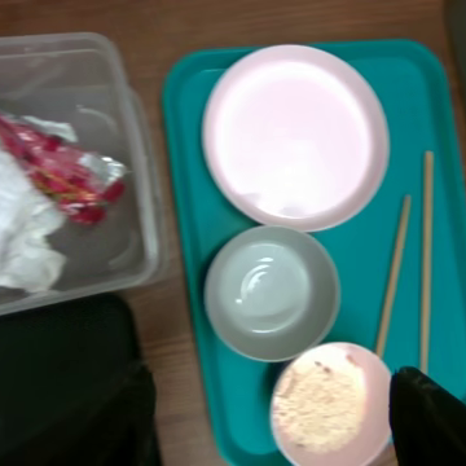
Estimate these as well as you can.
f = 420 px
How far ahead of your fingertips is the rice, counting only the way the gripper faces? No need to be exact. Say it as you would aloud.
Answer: Twenty-three centimetres.
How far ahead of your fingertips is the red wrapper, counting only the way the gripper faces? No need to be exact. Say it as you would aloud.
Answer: Twenty-eight centimetres.
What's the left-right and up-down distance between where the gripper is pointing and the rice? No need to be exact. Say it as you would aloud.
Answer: Four centimetres to the right / twenty-five centimetres down.
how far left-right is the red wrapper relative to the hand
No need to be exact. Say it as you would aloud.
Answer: Seventeen centimetres to the left.
